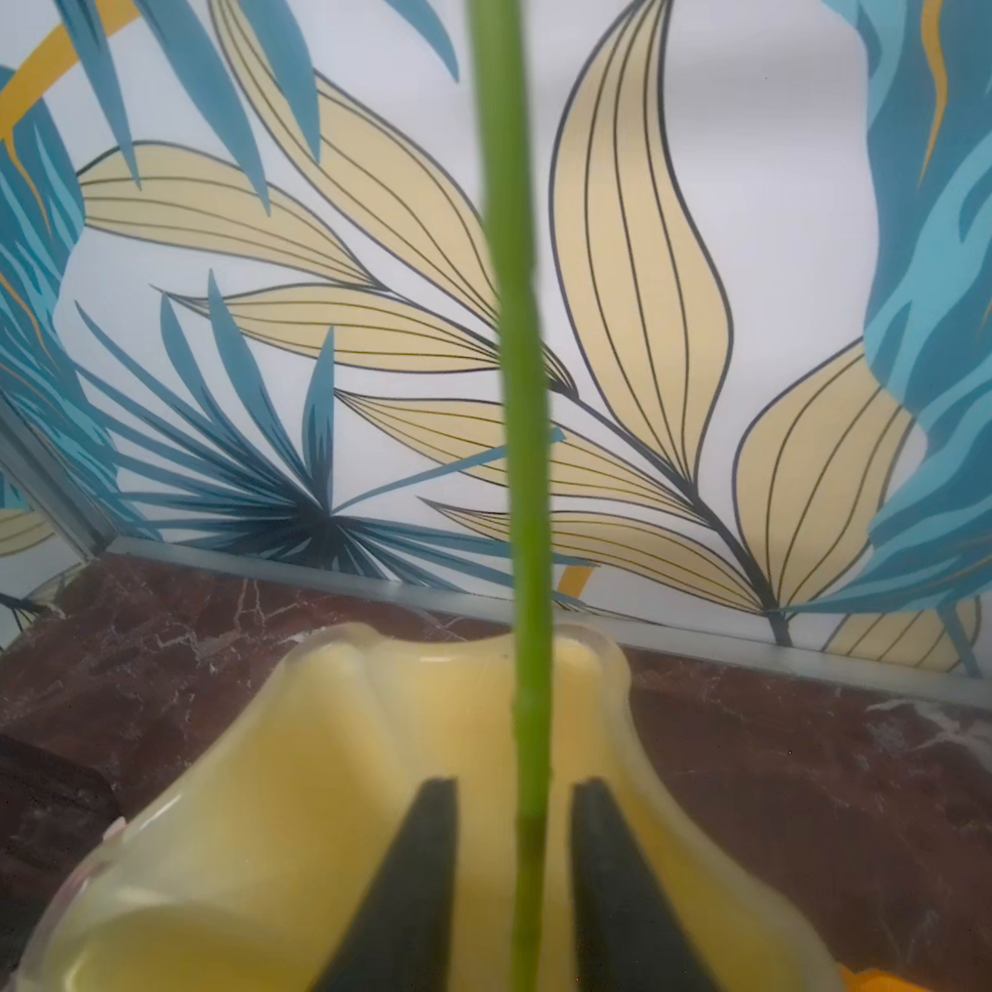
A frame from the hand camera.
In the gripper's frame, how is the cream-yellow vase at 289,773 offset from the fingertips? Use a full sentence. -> Using the gripper's own axes, the move from the fingertips to the cream-yellow vase at 289,773 is 5.8 cm left, 3.9 cm down and 3.6 cm forward.
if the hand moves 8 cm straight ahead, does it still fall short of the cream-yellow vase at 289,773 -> No.
